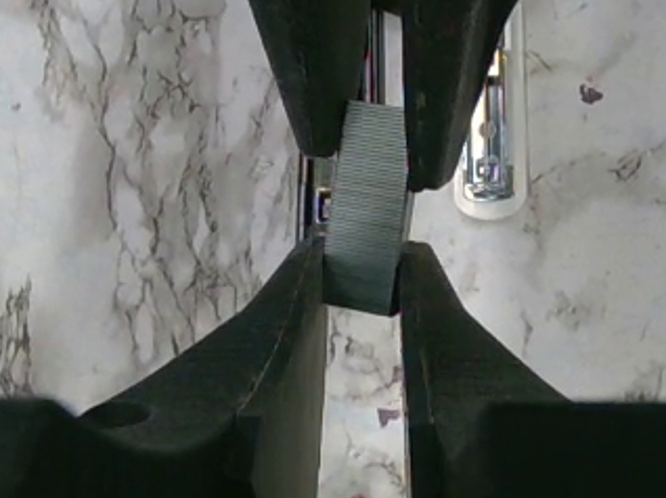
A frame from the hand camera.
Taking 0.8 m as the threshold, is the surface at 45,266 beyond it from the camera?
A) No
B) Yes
A
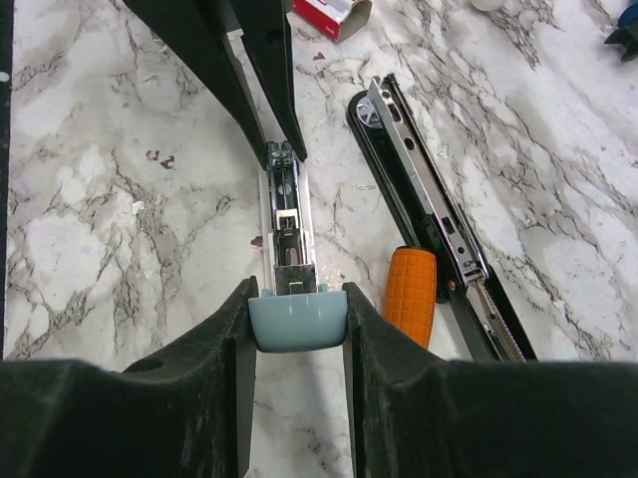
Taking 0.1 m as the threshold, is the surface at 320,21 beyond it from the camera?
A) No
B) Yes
B
